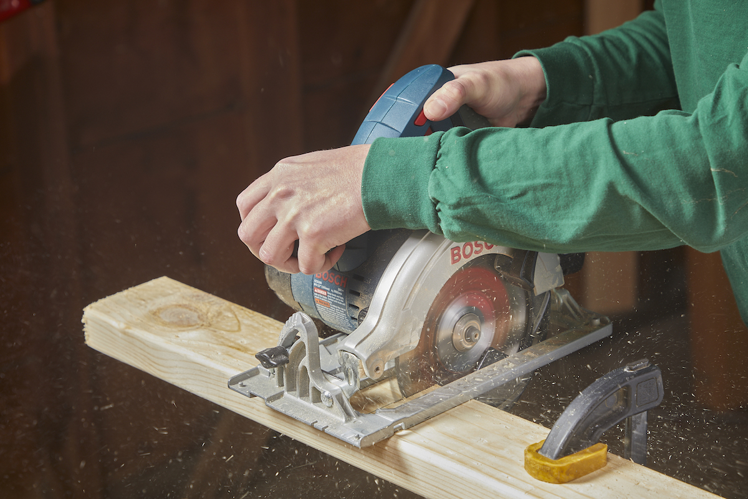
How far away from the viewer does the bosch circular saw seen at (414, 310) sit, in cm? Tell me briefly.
116.5cm from the camera.
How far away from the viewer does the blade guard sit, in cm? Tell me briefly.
116.9cm from the camera.
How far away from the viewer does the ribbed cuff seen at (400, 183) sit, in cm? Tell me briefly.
105.9cm from the camera.
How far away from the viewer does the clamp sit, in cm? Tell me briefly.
105.3cm from the camera.
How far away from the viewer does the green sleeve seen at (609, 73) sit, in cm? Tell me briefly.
139.2cm from the camera.
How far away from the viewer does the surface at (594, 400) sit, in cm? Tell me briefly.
104.1cm from the camera.
